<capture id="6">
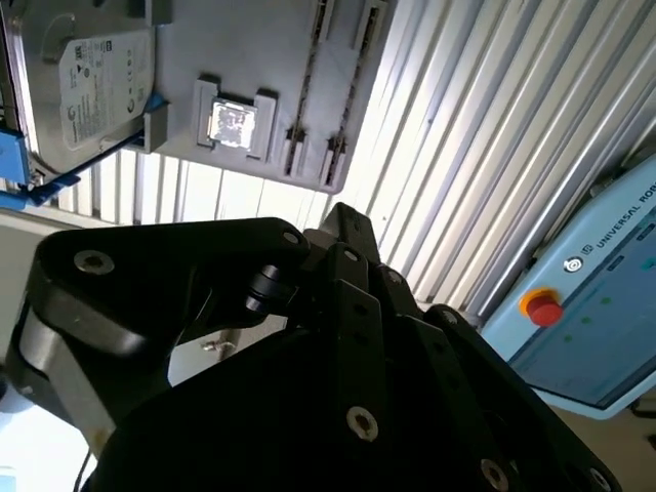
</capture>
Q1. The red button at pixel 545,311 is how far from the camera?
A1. 14.7 inches

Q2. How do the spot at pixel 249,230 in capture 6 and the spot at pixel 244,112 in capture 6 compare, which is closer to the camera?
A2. The spot at pixel 249,230 in capture 6

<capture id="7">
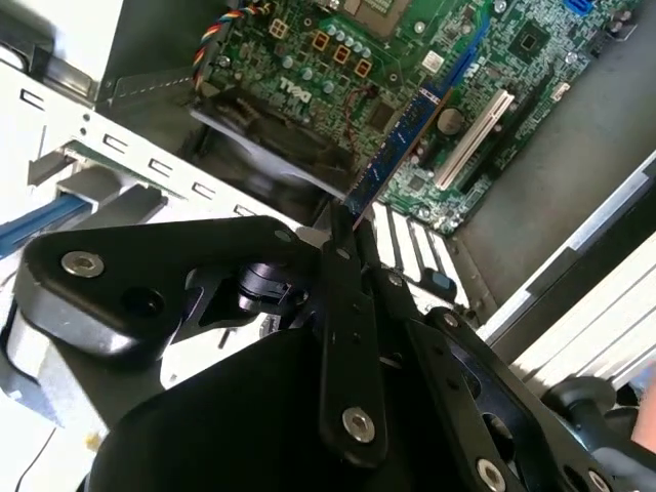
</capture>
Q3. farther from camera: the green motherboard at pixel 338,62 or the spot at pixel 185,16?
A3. The green motherboard at pixel 338,62

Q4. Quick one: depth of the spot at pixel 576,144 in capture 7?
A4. 10.8 inches

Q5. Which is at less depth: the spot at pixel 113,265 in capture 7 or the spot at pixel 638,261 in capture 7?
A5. The spot at pixel 113,265 in capture 7

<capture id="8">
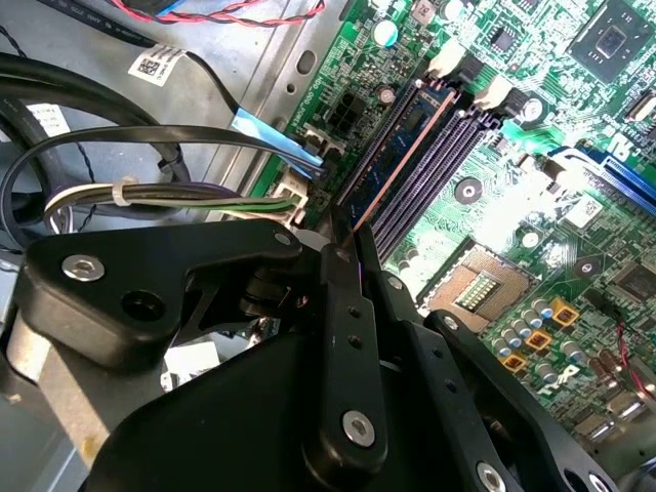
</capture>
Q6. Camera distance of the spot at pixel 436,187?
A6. 6.6 inches

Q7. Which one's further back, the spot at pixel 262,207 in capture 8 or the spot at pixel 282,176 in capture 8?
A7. The spot at pixel 282,176 in capture 8

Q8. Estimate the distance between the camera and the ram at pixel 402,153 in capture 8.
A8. 6.3 inches

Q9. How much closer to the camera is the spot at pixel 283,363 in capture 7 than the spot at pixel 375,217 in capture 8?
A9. 3.9 inches

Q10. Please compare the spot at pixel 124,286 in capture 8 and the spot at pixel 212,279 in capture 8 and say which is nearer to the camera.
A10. The spot at pixel 124,286 in capture 8

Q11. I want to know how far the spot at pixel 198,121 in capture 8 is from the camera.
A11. 6.8 inches

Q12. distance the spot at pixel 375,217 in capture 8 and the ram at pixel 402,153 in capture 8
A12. 1.2 inches

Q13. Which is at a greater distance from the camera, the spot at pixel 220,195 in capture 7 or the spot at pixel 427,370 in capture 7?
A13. The spot at pixel 220,195 in capture 7

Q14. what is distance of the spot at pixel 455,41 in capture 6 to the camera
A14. 12.2 inches

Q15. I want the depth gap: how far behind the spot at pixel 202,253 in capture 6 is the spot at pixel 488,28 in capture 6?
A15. 8.4 inches

